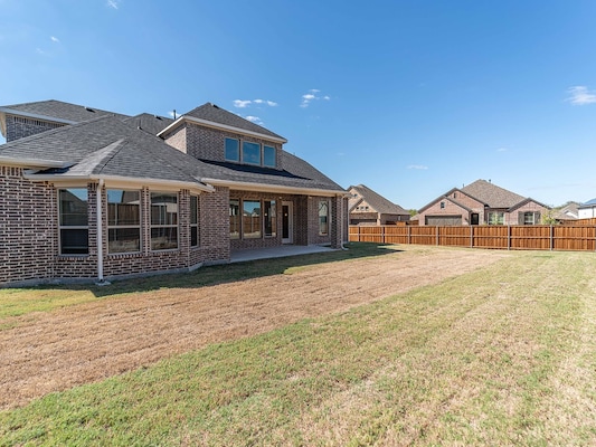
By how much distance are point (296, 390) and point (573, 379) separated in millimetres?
2967

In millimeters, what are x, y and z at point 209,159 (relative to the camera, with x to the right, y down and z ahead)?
(-4008, -2902, 12909)

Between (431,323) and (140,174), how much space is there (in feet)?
25.5

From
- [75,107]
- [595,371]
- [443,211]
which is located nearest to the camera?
[595,371]

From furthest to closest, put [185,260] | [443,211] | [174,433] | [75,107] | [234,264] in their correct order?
[443,211] > [75,107] > [234,264] > [185,260] > [174,433]

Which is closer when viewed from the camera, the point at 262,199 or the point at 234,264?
the point at 234,264

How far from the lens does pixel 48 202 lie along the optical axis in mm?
7507

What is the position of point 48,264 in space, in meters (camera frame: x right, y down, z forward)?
(-6.70, 1.09, 7.50)

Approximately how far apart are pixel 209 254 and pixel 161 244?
2.11m

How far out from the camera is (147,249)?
8310mm

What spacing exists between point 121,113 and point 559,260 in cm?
2320

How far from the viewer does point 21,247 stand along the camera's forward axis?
23.5 ft

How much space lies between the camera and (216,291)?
6.89 metres

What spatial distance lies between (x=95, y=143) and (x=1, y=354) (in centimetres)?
760

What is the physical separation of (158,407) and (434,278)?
7.99 m

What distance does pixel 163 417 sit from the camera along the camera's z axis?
2426 millimetres

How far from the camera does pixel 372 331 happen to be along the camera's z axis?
14.6 ft

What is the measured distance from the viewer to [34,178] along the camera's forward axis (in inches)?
282

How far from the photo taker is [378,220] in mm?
41111

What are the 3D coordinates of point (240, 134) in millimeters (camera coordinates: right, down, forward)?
(-2791, -4305, 13922)

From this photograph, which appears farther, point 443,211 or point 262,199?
point 443,211

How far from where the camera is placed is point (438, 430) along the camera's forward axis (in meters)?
2.37

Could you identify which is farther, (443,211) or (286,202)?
(443,211)
